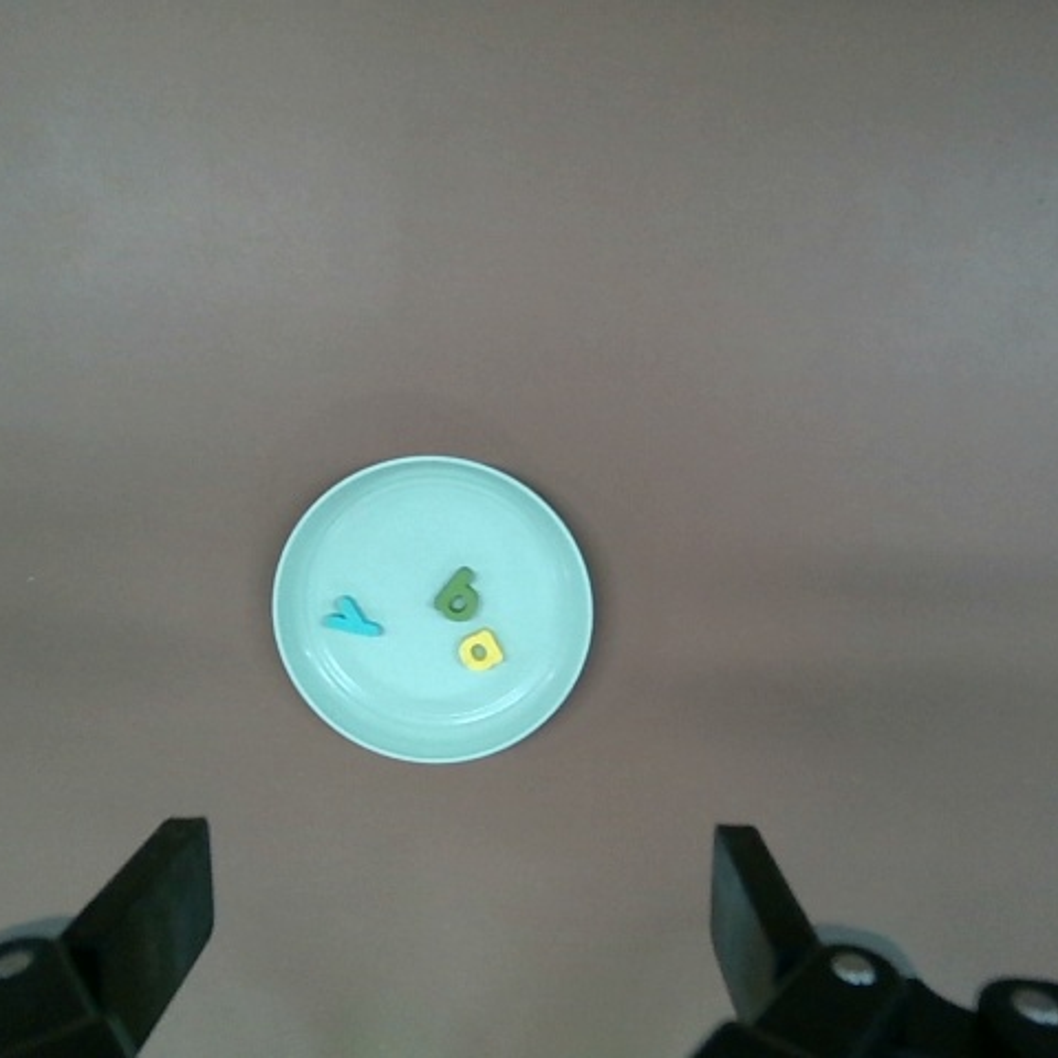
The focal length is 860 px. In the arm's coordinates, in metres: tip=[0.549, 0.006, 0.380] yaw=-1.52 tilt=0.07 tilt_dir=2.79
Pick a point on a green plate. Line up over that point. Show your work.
Green plate: pixel (521, 541)
Spot straight below the gripper: (518, 520)
Error right in the picture ≈ 0.001 m
Error up in the picture ≈ -0.013 m
Picture right, in the arm's axes = (cos(yaw), sin(yaw)) = (cos(-1.52), sin(-1.52)) = (0.051, -0.999)
Picture up, in the arm's axes = (-sin(yaw), cos(yaw)) = (0.999, 0.051)
Move = error right × picture right + error up × picture up = 0.001 × (0.051, -0.999) + (-0.013) × (0.999, 0.051) = (-0.013, -0.002) m
Goal = tip + move = (0.549, 0.006) + (-0.013, -0.002) = (0.536, 0.004) m
Length of the move = √((-0.013)² + (-0.002)²) = 0.013 m
Lined up before moving (within 0.02 m)? 0.013 < 0.02, so yes
